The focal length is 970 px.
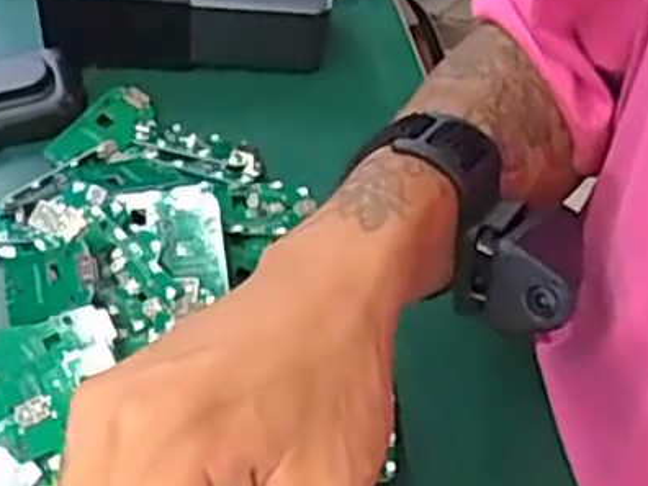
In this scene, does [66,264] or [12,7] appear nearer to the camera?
[66,264]

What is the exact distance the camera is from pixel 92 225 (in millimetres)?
436

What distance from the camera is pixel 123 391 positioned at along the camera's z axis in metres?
0.239

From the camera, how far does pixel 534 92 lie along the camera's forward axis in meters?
0.394

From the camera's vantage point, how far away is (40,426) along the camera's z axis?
0.401 m

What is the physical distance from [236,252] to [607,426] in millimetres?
190

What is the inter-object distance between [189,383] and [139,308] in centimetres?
21.0

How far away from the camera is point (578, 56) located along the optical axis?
0.394 meters

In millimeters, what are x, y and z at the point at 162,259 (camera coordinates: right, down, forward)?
(-75, 8, 449)

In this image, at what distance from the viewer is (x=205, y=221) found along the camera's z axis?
449 mm

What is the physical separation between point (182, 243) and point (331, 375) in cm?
21.4

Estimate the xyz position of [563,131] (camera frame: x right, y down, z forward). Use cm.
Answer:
(9.8, -4.6, 40.6)

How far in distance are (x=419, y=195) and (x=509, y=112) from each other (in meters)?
0.085

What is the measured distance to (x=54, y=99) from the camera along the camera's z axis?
19.90 inches

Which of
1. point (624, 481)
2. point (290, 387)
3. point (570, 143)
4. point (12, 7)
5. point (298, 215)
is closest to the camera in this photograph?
point (290, 387)

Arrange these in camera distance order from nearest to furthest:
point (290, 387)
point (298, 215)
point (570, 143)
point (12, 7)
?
point (290, 387), point (570, 143), point (298, 215), point (12, 7)

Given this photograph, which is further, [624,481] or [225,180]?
[225,180]

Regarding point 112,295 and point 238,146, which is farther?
point 238,146

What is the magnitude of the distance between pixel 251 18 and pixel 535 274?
0.261 m

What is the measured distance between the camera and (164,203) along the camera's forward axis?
1.485ft

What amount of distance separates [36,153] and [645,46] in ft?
1.018

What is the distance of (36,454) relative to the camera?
39.7 centimetres

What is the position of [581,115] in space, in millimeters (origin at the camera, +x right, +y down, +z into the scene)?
(104, -52, 401)
